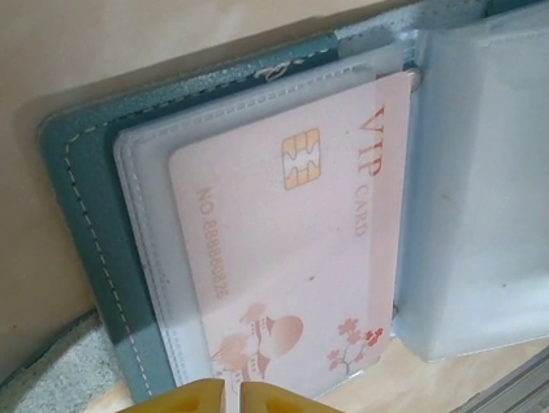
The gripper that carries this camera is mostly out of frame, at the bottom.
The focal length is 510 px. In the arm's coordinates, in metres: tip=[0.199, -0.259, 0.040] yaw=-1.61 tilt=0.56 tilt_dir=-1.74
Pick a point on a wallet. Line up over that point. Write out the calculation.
Wallet: pixel (89, 253)
Where the gripper would land: (186, 342)
Gap right in the image ~ -0.016 m
Gap up in the image ~ 0.024 m
Image right, in the arm's axes = (cos(yaw), sin(yaw)) = (cos(-1.61), sin(-1.61)) = (-0.039, -0.999)
Image up, in the arm's axes = (-sin(yaw), cos(yaw)) = (0.999, -0.039)
Move = gap right * image right + gap up * image up = -0.016 * (-0.039, -0.999) + 0.024 * (0.999, -0.039) = (0.025, 0.015) m
Goal = tip + move = (0.199, -0.259) + (0.025, 0.015) = (0.224, -0.244) m
Distance to move = sqrt(0.025**2 + 0.015**2) = 0.029 m
Lined up before moving (within 0.02 m)? 0.029 >= 0.02, so no
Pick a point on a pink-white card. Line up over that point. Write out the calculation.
Pink-white card: pixel (290, 253)
Where the gripper would land: (186, 342)
Gap right in the image ~ 0.025 m
Gap up in the image ~ 0.014 m
Image right, in the arm's axes = (cos(yaw), sin(yaw)) = (cos(-1.61), sin(-1.61)) = (-0.039, -0.999)
Image up, in the arm's axes = (-sin(yaw), cos(yaw)) = (0.999, -0.039)
Move = gap right * image right + gap up * image up = 0.025 * (-0.039, -0.999) + 0.014 * (0.999, -0.039) = (0.013, -0.026) m
Goal = tip + move = (0.199, -0.259) + (0.013, -0.026) = (0.212, -0.285) m
Distance to move = sqrt(0.013**2 + (-0.026)**2) = 0.029 m
Lined up before moving (within 0.02 m)? 0.029 >= 0.02, so no
